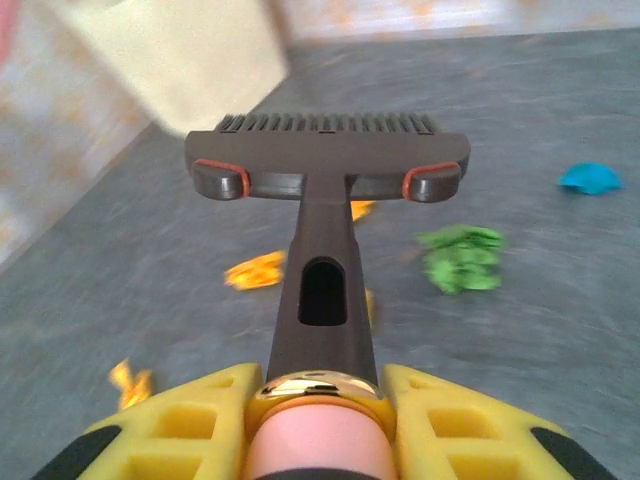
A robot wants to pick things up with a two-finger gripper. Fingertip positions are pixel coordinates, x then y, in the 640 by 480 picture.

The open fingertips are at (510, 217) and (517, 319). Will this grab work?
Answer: No

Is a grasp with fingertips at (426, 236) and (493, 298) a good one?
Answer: Yes

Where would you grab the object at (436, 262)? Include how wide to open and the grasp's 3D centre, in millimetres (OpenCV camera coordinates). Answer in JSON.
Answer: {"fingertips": [[434, 320], [435, 224]], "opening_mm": 89, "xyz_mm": [87, 25, 307]}

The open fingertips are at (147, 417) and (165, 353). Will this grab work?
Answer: No

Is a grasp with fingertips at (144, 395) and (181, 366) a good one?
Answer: No

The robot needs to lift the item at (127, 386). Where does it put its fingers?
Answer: [[116, 393], [156, 362]]

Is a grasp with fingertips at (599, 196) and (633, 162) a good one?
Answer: No

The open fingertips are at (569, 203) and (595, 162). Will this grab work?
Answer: Yes

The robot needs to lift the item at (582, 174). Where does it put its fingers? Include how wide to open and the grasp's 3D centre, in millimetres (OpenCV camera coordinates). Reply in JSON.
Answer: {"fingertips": [[574, 162], [602, 204]], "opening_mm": 51, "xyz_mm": [211, -43, 310]}

